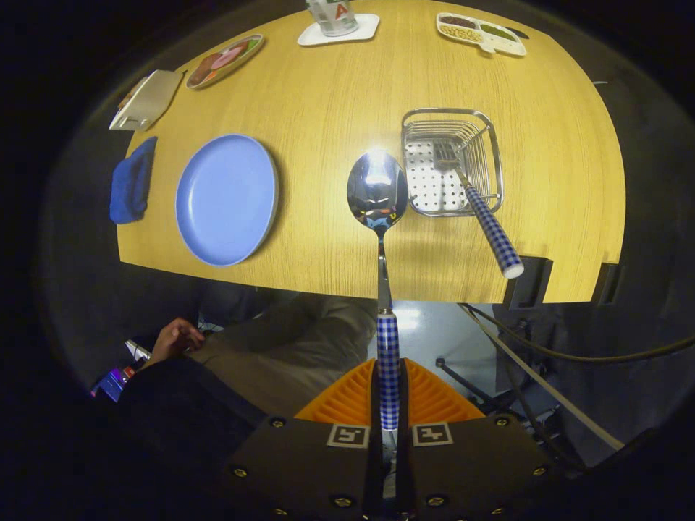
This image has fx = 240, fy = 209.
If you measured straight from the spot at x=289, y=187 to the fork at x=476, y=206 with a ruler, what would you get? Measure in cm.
23.3 cm
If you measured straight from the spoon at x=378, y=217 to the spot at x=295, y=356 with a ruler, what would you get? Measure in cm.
36.0 cm
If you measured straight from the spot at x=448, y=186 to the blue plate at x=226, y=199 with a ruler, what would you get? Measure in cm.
30.3 cm
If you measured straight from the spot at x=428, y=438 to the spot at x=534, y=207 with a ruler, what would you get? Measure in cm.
30.7 cm
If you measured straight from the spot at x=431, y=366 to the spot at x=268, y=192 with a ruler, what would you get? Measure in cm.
127.9 cm
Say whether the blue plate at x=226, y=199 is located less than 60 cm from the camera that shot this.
yes
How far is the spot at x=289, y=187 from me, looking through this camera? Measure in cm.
29.3 cm
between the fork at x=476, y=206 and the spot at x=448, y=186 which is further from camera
the spot at x=448, y=186
